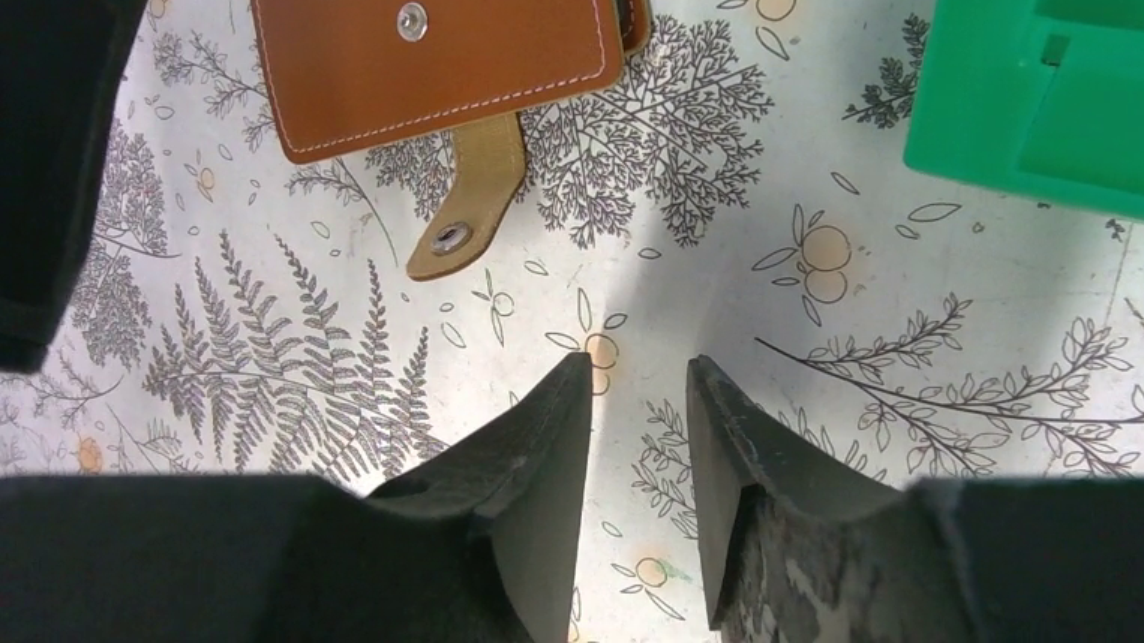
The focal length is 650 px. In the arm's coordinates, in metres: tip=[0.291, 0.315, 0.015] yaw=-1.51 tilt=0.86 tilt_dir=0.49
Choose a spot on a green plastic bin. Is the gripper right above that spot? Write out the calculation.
Green plastic bin: at (1092, 107)
Going straight down, the gripper lands at: (656, 361)
Offset right in the picture ≈ 0.080 m
Offset up in the picture ≈ 0.048 m
Picture right, in the arm's axes = (cos(yaw), sin(yaw)) = (cos(-1.51), sin(-1.51)) = (0.061, -0.998)
Picture up, in the arm's axes = (-sin(yaw), cos(yaw)) = (0.998, 0.061)
Move = offset right * picture right + offset up * picture up = 0.080 * (0.061, -0.998) + 0.048 * (0.998, 0.061) = (0.053, -0.077) m
Target = tip + move = (0.291, 0.315) + (0.053, -0.077) = (0.344, 0.238) m
Length of the move = sqrt(0.053^2 + (-0.077)^2) = 0.093 m
Lined up (within 0.02 m)? 0.093 >= 0.02, so no
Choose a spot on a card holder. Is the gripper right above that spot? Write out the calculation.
Card holder: at (435, 27)
Going straight down, the gripper lands at: (656, 361)
Offset right in the picture ≈ -0.048 m
Offset up in the picture ≈ 0.080 m
Picture right, in the arm's axes = (cos(yaw), sin(yaw)) = (cos(-1.51), sin(-1.51)) = (0.061, -0.998)
Picture up, in the arm's axes = (-sin(yaw), cos(yaw)) = (0.998, 0.061)
Move = offset right * picture right + offset up * picture up = -0.048 * (0.061, -0.998) + 0.080 * (0.998, 0.061) = (0.077, 0.053) m
Target = tip + move = (0.291, 0.315) + (0.077, 0.053) = (0.368, 0.368) m
Length of the move = sqrt(0.077^2 + 0.053^2) = 0.093 m
Lined up (within 0.02 m)? 0.093 >= 0.02, so no
